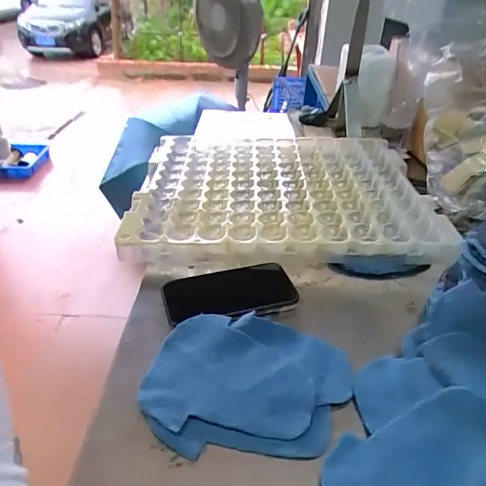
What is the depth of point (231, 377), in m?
0.368
